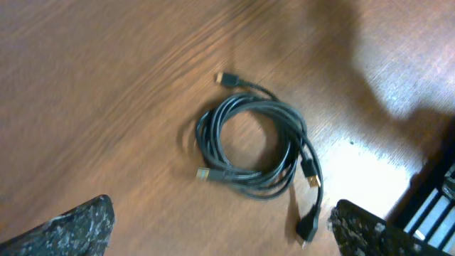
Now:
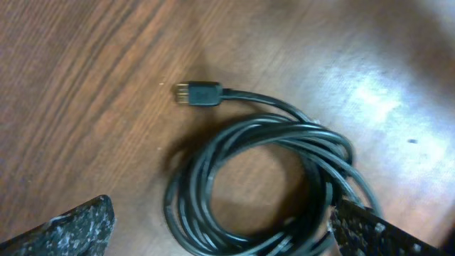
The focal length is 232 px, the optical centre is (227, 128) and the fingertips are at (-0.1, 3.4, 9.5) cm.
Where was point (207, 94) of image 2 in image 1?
[230, 81]
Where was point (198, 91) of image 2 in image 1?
[227, 77]
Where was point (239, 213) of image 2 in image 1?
[234, 154]
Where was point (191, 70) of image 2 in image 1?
[226, 68]
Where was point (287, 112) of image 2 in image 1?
[269, 95]
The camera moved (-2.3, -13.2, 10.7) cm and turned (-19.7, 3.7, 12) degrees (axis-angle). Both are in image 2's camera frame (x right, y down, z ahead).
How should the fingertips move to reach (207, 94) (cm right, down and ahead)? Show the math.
In image 1: (230, 81)
Lens distortion: small
Corrected for the turn = (230, 81) rotated by (19.7, -3.7, -12) degrees = (194, -10)
Parallax in y = -10 - 94 = -104 px
Pixels from centre = -10 - 128 = -138 px
Depth = (focal length × move down - pixels from centre × move ahead) / parallax = (232 × (-13.2) - (-138) × 10.7) / (-104) = (-3062.4 - (-1476.6)) / (-104) = -1585.8 / (-104) = 15.2 cm
Right of the camera = (x - centre x) × depth / focal length = (207 - 227) × 15.2 / 232 = -1.3 cm
Down from the camera = (y - centre y) × depth / focal length = (94 - 128) × 15.2 / 232 = -2.2 cm
Offset = (right, down, depth) - fingertips = (-1.3, -2.2, 15.2) - (-0.1, 3.4, 9.5) = (-1.2, -5.6, 5.7) cm
Between the fingers? no
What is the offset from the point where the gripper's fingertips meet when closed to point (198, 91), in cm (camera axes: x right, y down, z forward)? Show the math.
In image 1: (227, 77)
Lens distortion: small
Corrected for the turn = (227, 77) rotated by (19.7, -3.7, -12) degrees = (189, -14)
Parallax in y = -14 - 91 = -105 px
Pixels from centre = -14 - 128 = -142 px
Depth = (focal length × move down - pixels from centre × move ahead) / parallax = (232 × (-13.2) - (-142) × 10.7) / (-105) = (-3062.4 - (-1519.4)) / (-105) = -1543 / (-105) = 14.7 cm
Right of the camera = (x - centre x) × depth / focal length = (198 - 227) × 14.7 / 232 = -1.8 cm
Down from the camera = (y - centre y) × depth / focal length = (91 - 128) × 14.7 / 232 = -2.3 cm
Offset = (right, down, depth) - fingertips = (-1.8, -2.3, 14.7) - (-0.1, 3.4, 9.5) = (-1.7, -5.7, 5.2) cm
Between the fingers? no
